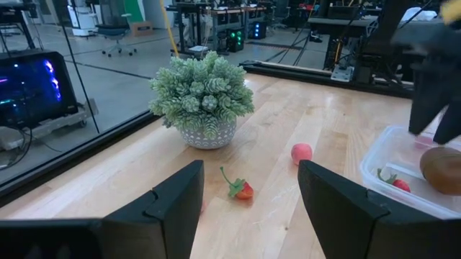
Input: As seen from the camera, a string stretched from the gripper to the spiky green ball plant would run in which direction, right or left?
Output: left
Input: If y grows downward from the top of the photo, does the strawberry at (240,190) have a smaller y than the spiky green ball plant?
Output: no
Input: If a banner gradually covered the image from the bottom up, which of the spiky green ball plant or the strawberry at (240,190) would be hidden first?
Output: the strawberry
